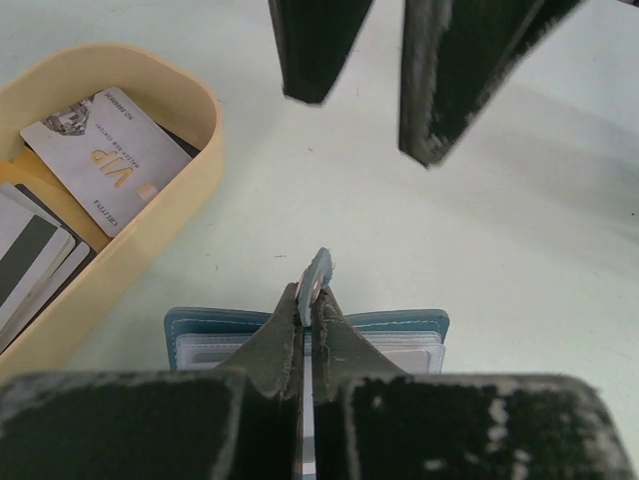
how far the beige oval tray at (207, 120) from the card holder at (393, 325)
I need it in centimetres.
They're about 14.3 cm apart.
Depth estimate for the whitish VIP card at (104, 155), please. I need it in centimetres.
Depth: 21.5 cm.
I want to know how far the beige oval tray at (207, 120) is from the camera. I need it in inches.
8.7 in or so.
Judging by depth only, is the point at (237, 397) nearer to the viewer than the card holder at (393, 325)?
Yes.
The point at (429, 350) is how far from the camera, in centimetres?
Close to 15.7 cm.
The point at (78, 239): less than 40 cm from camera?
Yes.
